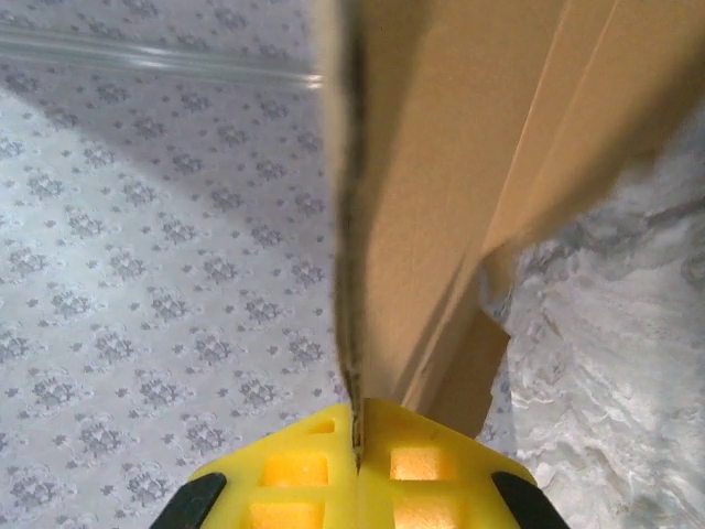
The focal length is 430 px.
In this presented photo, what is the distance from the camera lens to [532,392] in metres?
0.559

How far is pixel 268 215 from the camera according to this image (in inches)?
26.60

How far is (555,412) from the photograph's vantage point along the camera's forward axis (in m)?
0.511

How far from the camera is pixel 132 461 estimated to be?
54.1 cm

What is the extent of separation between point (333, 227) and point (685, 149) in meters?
0.455

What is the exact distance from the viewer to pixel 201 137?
69.9 centimetres

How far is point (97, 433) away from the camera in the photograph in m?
0.544

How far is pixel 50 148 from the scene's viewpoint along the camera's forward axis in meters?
0.651

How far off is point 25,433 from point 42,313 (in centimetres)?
15.2

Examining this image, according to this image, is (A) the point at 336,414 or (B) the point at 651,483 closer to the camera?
(A) the point at 336,414

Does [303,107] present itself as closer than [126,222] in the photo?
No

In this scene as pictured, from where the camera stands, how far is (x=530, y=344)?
1.869ft

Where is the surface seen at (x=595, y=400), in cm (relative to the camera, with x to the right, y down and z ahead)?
(25.5, 14.3, 45.0)

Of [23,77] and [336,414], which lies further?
[23,77]

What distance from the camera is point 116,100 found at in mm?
692

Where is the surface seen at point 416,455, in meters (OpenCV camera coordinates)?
(0.010, 0.030, 0.068)

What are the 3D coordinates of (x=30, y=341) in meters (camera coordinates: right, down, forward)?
(-0.429, 0.101, 0.564)

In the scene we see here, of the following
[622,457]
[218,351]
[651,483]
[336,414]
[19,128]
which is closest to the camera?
[336,414]

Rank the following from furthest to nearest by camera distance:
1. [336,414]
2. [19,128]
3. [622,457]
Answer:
[19,128] > [622,457] > [336,414]

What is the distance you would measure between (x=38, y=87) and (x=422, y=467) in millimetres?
857

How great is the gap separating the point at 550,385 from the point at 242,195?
0.513 m

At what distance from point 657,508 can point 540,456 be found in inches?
6.59
